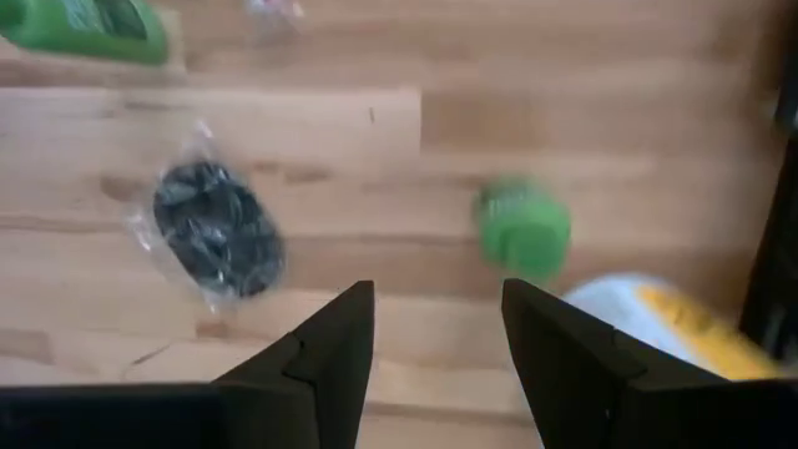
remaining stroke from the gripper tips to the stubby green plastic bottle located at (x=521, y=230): 4.6 cm
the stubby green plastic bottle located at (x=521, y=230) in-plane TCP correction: 3.3 cm to the right and 0.0 cm up
